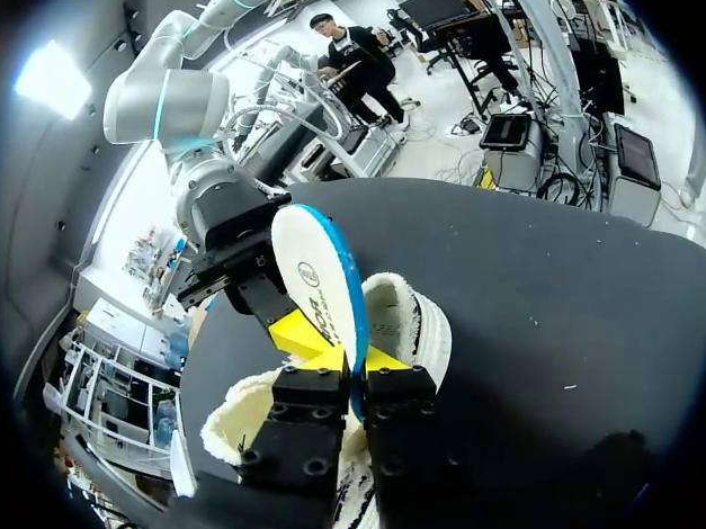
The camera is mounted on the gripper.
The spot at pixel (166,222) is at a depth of 324cm.
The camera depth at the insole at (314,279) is 11cm.
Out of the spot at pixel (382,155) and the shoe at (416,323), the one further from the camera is the spot at pixel (382,155).
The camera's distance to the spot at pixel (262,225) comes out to 17cm.
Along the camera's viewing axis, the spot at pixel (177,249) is 330cm out.
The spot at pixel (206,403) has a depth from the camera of 34cm.
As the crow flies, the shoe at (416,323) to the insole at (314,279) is 6cm.
